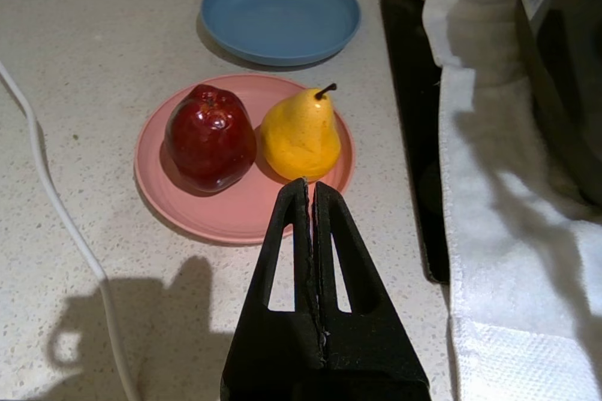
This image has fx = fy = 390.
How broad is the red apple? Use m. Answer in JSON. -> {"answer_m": 0.076}
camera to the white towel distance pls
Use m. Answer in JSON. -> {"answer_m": 0.322}
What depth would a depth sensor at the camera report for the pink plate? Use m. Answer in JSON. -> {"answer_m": 0.338}
